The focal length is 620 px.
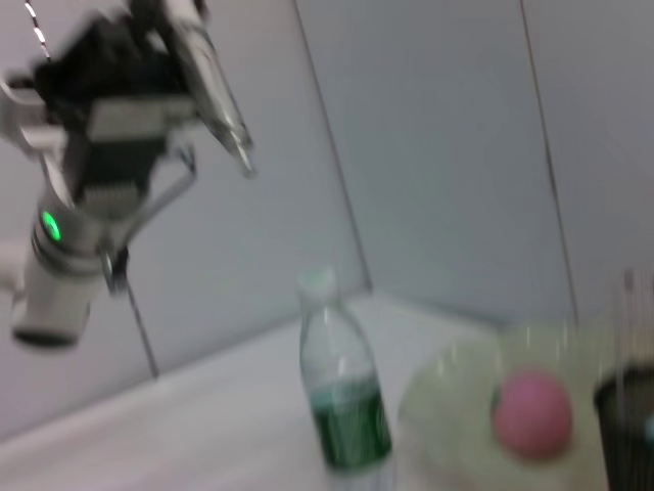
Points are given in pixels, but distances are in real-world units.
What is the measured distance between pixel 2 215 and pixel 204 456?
39.8 cm

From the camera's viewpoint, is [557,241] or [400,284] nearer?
[557,241]

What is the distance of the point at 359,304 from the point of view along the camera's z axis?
96.2 centimetres

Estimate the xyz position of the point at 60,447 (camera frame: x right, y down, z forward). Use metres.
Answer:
(-0.317, 0.232, 0.726)

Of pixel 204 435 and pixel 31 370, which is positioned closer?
pixel 204 435

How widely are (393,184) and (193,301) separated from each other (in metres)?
0.333

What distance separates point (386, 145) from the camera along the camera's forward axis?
2.755 ft

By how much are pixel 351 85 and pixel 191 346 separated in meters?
0.439

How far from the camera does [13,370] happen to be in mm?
790

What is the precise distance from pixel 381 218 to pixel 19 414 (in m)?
0.548

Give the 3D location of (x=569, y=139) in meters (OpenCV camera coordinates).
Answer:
(0.225, -0.102, 0.593)

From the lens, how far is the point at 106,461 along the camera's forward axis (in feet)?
2.174

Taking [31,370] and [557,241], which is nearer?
[557,241]

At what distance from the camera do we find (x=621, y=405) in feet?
1.239

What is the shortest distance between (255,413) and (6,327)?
34.7 centimetres

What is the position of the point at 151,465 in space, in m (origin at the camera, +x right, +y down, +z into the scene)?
(-0.184, 0.221, 0.631)

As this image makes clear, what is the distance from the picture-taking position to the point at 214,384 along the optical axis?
0.797 meters

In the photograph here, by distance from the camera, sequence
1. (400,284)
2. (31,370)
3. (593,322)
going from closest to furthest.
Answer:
1. (593,322)
2. (31,370)
3. (400,284)

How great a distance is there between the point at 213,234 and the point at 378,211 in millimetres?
243

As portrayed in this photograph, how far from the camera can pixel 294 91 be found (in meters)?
0.929

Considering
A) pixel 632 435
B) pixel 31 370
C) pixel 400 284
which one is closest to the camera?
pixel 632 435

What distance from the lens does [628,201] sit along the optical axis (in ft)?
1.829

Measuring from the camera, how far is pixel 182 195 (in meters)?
0.867
